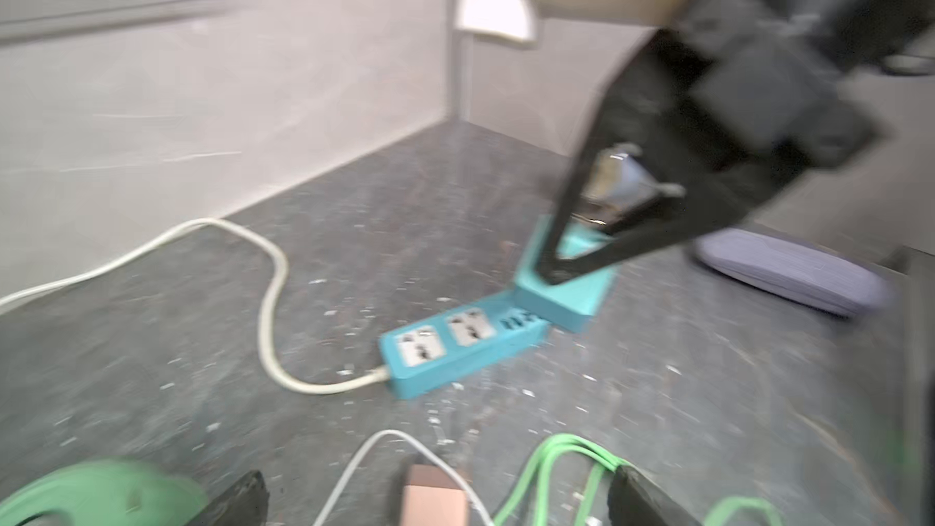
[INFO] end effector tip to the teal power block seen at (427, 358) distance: 20 cm
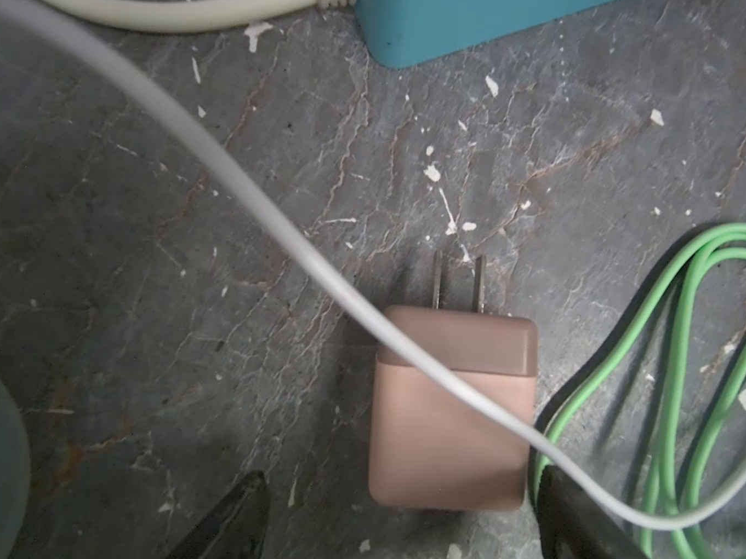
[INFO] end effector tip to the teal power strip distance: 13 cm
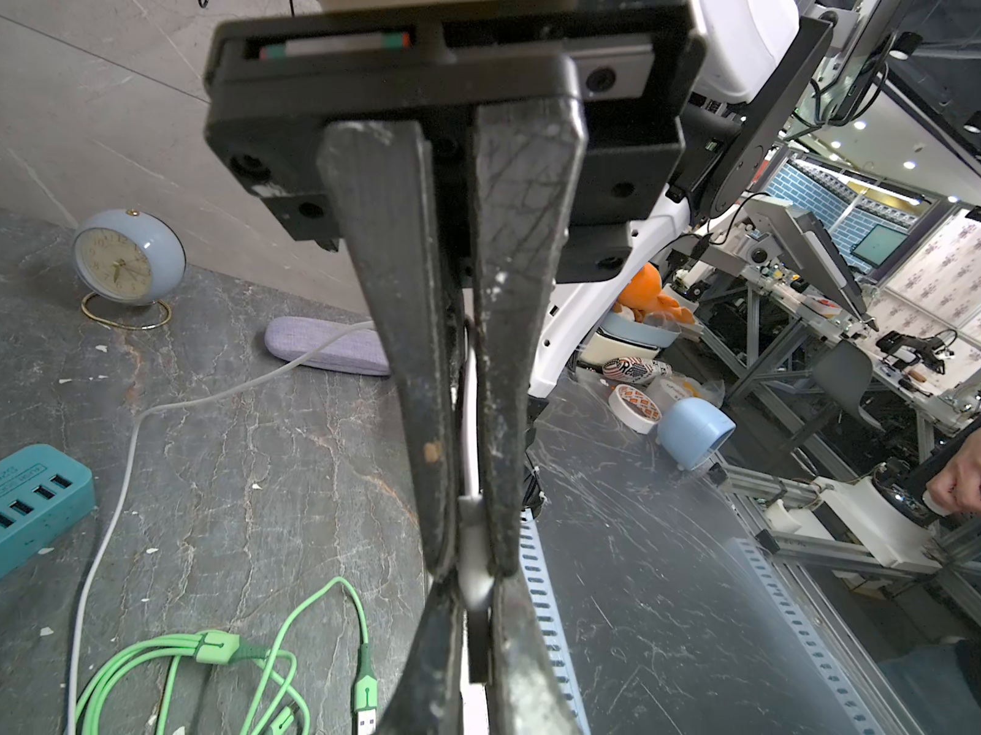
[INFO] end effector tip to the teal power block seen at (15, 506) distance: 34 cm
